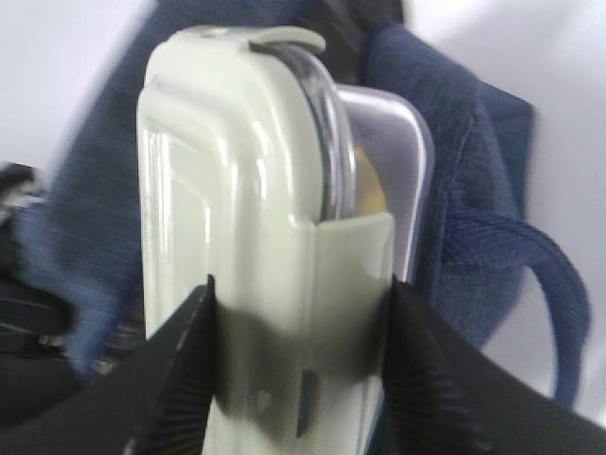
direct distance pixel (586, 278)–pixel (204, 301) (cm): 22.1
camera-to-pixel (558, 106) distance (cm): 27.6
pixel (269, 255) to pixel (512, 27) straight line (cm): 29.4
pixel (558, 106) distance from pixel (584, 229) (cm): 7.6
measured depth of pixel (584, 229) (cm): 24.9
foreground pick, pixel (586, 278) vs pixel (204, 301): pixel (204, 301)
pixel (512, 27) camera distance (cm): 31.2
